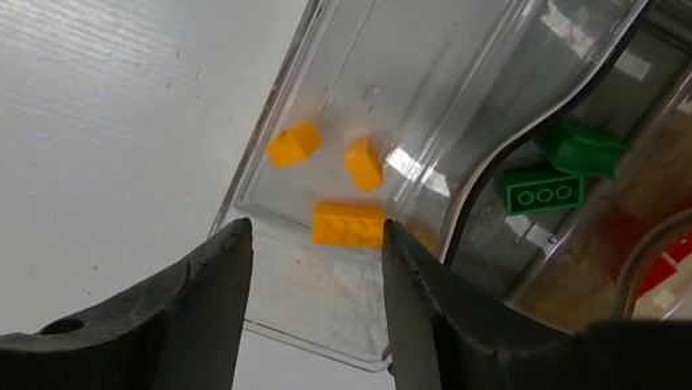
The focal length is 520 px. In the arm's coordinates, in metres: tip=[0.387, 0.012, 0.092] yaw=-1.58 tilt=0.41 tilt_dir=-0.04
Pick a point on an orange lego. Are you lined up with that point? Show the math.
Orange lego: at (294, 143)
Going straight down, the gripper lands at: (320, 128)
Offset right in the image ≈ -0.010 m
Offset up in the image ≈ -0.003 m
Image right, in the arm's axes = (cos(yaw), sin(yaw)) = (cos(-1.58), sin(-1.58)) = (-0.009, -1.000)
Image up, in the arm's axes = (-sin(yaw), cos(yaw)) = (1.000, -0.009)
Move = offset right × image right + offset up × image up = -0.010 × (-0.009, -1.000) + (-0.003) × (1.000, -0.009) = (-0.003, 0.010) m
New position = tip + move = (0.387, 0.012) + (-0.003, 0.010) = (0.384, 0.022) m
Length of the move = √((-0.003)² + 0.010²) = 0.010 m
Lined up (within 0.02 m)? 0.010 < 0.02, so yes
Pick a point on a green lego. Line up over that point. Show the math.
Green lego: at (542, 189)
Going straight down, the gripper lands at: (320, 128)
Offset right in the image ≈ 0.094 m
Offset up in the image ≈ -0.024 m
Image right, in the arm's axes = (cos(yaw), sin(yaw)) = (cos(-1.58), sin(-1.58)) = (-0.009, -1.000)
Image up, in the arm's axes = (-sin(yaw), cos(yaw)) = (1.000, -0.009)
Move = offset right × image right + offset up × image up = 0.094 × (-0.009, -1.000) + (-0.024) × (1.000, -0.009) = (-0.025, -0.094) m
New position = tip + move = (0.387, 0.012) + (-0.025, -0.094) = (0.362, -0.082) m
Length of the move = √((-0.025)² + (-0.094)²) = 0.097 m
Already lined up (within 0.02 m)? 0.097 ≥ 0.02, so no
